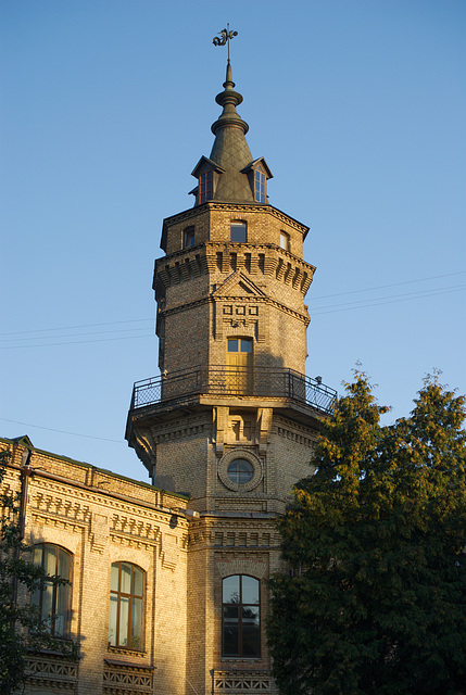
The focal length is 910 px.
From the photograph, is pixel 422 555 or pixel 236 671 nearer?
pixel 422 555

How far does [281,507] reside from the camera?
99.8ft

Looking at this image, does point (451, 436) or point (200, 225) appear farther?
point (200, 225)

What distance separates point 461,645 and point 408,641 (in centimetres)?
122

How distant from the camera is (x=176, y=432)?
105 feet

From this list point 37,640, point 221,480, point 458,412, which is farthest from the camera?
point 221,480

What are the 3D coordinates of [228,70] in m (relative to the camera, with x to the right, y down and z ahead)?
(-0.19, -12.20, 39.84)

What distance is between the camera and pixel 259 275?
33781 millimetres

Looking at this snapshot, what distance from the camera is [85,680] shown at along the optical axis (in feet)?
83.5

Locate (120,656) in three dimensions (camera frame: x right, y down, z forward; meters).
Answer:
(-3.34, 9.14, 26.80)

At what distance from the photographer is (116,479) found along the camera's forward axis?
28.6m

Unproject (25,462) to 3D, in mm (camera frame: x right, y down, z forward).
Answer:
(-5844, 3228, 25531)

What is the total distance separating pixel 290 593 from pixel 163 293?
15120mm

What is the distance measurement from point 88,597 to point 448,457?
11.0 m

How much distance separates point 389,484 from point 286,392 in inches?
314

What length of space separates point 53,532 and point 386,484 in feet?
31.7

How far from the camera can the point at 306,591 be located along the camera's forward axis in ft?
76.2

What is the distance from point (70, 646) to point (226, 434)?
9.87 metres

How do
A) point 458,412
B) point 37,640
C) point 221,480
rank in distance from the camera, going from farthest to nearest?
point 221,480, point 458,412, point 37,640

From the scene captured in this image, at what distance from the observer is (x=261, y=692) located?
2788cm

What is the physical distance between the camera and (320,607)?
75.0 feet

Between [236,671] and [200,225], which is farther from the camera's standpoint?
[200,225]

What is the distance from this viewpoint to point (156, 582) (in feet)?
93.5
